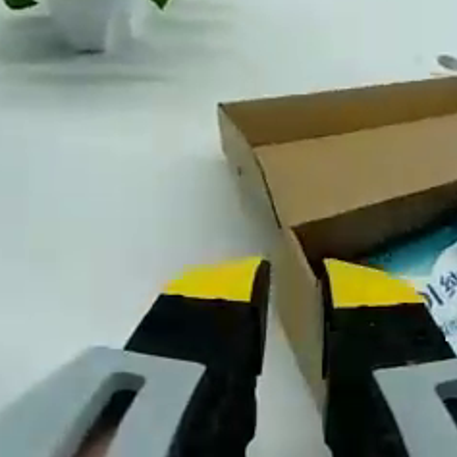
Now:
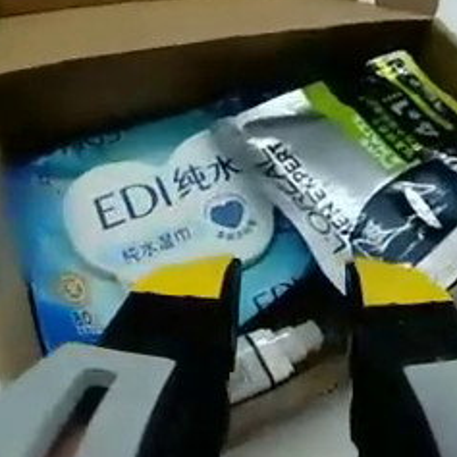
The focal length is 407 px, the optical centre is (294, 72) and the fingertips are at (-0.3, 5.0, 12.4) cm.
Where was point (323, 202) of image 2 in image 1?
out of view
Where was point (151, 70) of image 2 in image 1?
[413, 202]
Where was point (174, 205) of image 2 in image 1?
[445, 303]
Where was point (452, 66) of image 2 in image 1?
out of view
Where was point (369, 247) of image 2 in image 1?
out of view
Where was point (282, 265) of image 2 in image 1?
out of view
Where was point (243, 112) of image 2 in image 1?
out of view
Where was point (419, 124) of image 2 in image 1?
out of view
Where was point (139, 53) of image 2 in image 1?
[416, 193]
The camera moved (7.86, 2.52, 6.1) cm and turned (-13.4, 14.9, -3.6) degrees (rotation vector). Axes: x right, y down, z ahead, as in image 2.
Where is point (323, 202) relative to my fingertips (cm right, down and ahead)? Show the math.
Match in image 1: out of view, so can't triangulate
Depth by eye ≈ 17.8 cm
Right of the camera ≈ 1.3 cm
Down from the camera ≈ 5.9 cm
Offset = (right, down, depth) - fingertips = (1.3, 5.9, 17.8) - (-0.3, 5.0, 12.4) = (1.6, 0.9, 5.4) cm
Would the fingertips close on that exact spot? no
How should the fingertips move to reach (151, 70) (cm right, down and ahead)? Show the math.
Match in image 1: (413, 202)
Lens distortion: too large to triangulate
Depth by eye ≈ 18.3 cm
Right of the camera ≈ -6.7 cm
Down from the camera ≈ -0.1 cm
Offset = (right, down, depth) - fingertips = (-6.7, -0.1, 18.3) - (-0.3, 5.0, 12.4) = (-6.4, -5.1, 5.9) cm
Would the fingertips close on that exact spot? no
